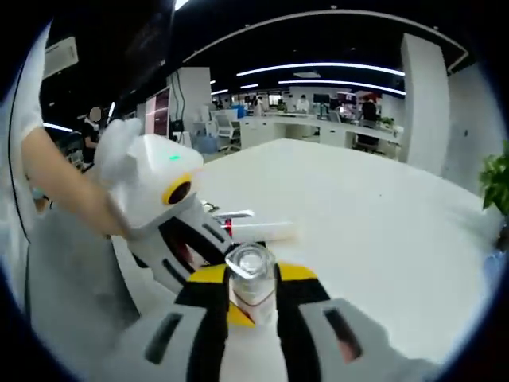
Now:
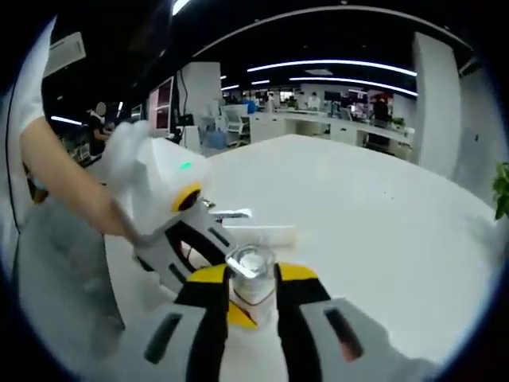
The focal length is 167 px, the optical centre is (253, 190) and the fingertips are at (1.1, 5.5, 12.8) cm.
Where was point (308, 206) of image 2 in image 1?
[303, 205]
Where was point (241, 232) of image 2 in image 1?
[239, 230]
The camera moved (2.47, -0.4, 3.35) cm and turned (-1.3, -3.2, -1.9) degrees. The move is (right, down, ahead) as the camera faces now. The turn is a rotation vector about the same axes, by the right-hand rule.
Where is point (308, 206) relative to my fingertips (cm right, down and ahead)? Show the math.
Same point in image 1: (303, 205)
Lens distortion: small
With the camera's turn undone = (303, 205) rotated by (1.3, 3.2, 1.9) degrees = (313, 203)
Parallax in x = 313 - 308 = 5 px, too small to triangulate
Depth by eye ≈ 35.7 cm
Right of the camera ≈ 12.3 cm
Down from the camera ≈ 3.6 cm
Offset = (right, down, depth) - fingertips = (12.3, 3.6, 35.7) - (1.1, 5.5, 12.8) = (11.2, -1.9, 22.9) cm
Between the fingers? no
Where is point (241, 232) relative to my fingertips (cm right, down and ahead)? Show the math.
Same point in image 1: (239, 230)
Lens distortion: small
With the camera's turn undone = (239, 230) rotated by (1.3, 3.2, 1.9) degrees = (247, 226)
Parallax in x = 247 - 241 = 6 px, too small to triangulate
Depth by eye ≈ 25.1 cm
Right of the camera ≈ -1.8 cm
Down from the camera ≈ 6.5 cm
Offset = (right, down, depth) - fingertips = (-1.8, 6.5, 25.1) - (1.1, 5.5, 12.8) = (-2.9, 1.0, 12.3) cm
Between the fingers? no
